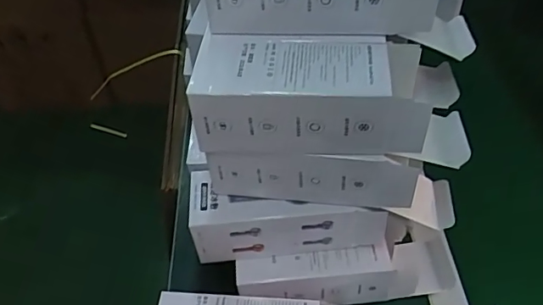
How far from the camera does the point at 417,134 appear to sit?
0.411 meters

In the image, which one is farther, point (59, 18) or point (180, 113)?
point (59, 18)

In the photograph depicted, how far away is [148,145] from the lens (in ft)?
7.157

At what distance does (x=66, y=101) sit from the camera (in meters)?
2.006

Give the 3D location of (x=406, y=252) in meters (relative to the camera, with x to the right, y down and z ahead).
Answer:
(0.162, 0.119, 0.610)

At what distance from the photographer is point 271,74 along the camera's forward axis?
41.5cm

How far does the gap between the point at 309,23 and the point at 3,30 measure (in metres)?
1.678

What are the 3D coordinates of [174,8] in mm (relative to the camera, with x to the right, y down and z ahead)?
(-295, -439, 1546)

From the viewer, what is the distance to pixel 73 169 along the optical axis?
2152 millimetres

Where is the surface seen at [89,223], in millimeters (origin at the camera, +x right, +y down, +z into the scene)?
(-779, 303, 2183)

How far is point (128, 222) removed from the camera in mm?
2058

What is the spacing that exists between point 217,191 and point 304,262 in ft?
0.389

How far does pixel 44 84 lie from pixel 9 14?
31.3 cm

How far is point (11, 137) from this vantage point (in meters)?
2.123

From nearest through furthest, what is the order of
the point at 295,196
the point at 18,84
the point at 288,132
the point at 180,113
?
1. the point at 288,132
2. the point at 295,196
3. the point at 180,113
4. the point at 18,84

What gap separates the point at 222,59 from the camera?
47.9 cm

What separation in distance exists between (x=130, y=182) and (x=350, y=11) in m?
1.841

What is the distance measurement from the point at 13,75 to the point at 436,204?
1887 mm

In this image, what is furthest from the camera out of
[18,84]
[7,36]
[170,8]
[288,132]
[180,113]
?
[18,84]

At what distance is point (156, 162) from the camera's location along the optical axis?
217.2 centimetres

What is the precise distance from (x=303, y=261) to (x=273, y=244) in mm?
41

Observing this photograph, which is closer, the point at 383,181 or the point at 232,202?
the point at 383,181

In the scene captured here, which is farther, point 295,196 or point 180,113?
point 180,113
